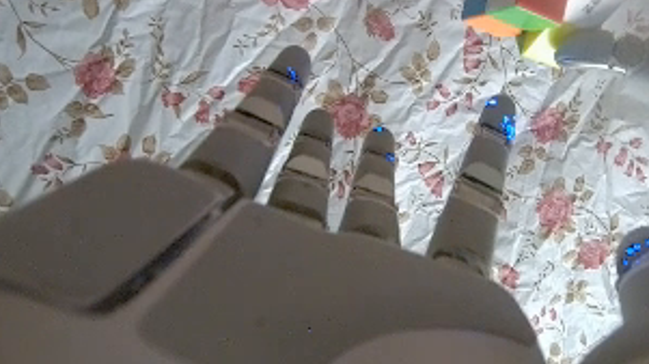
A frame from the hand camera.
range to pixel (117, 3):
23.1 in
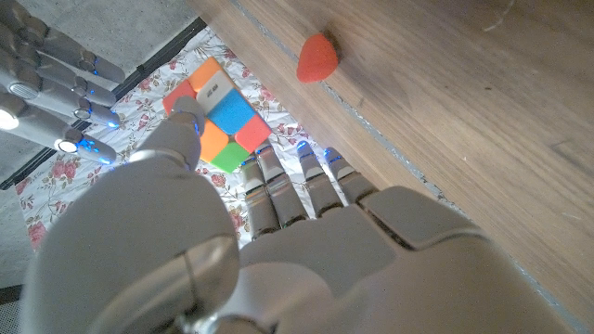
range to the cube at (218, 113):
5.5 in
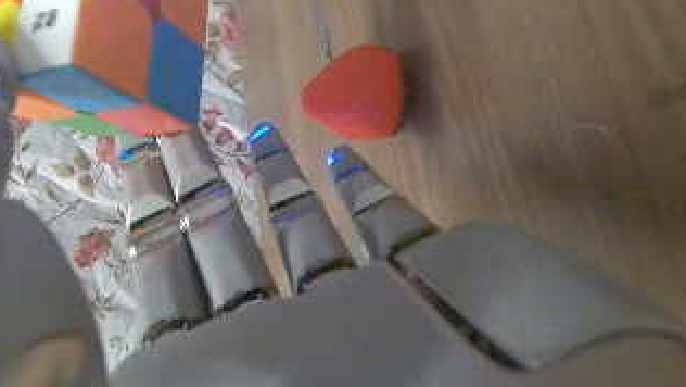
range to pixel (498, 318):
2.8 in
